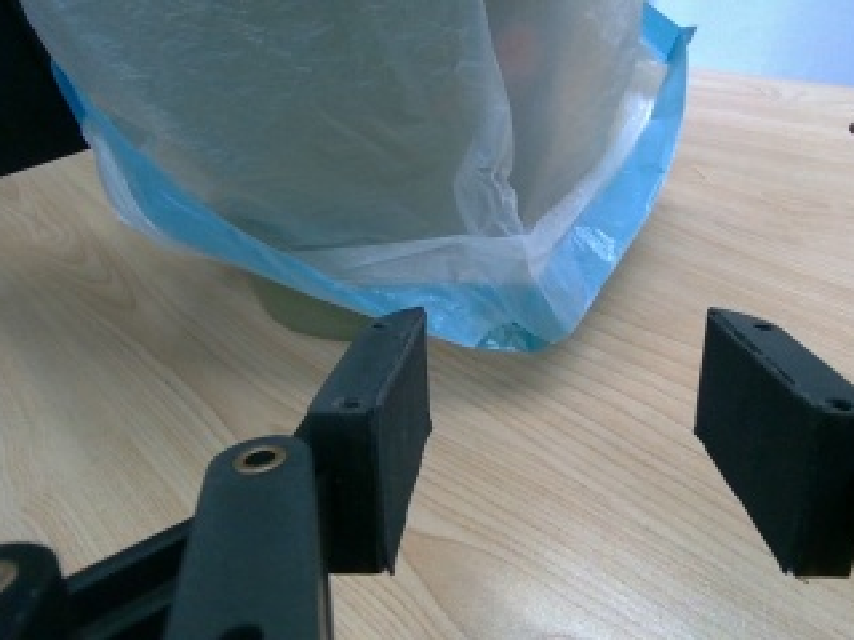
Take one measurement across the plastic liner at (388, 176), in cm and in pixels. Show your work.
Real span ≈ 23.9 cm
Edge pixels: (100, 176), (665, 176)
Apparent span = 665 − 100 = 565 px
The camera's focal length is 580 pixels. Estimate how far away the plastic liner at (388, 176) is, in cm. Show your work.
Depth = focal length × real span / apparent span = 580 × 23.9 / 565 = 24.5 cm
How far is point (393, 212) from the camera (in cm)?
20.7
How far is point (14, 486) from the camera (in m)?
0.212
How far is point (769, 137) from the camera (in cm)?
40.3
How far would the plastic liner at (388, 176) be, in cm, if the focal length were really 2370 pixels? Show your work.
Depth = focal length × real span / apparent span = 2370 × 23.9 / 565 = 100.3 cm
